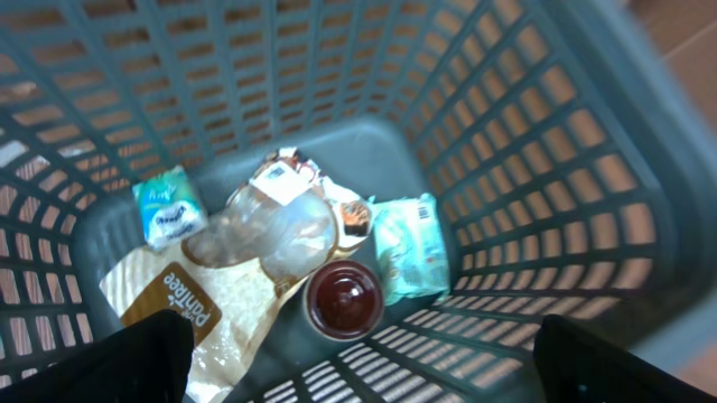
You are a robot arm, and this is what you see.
Camera distance of the surface at <632, 262>? Use m. No need to be exact. Leave out the unit.
Answer:
0.22
is the camera less than 0.17 meters away from the surface at <295, 381>
Write 1 for yes and 0 for no.
Answer:
0
Is distance camera to the surface at <549, 99> smaller than 0.6 meters? Write 1 for yes and 0 for no.
Answer:
1
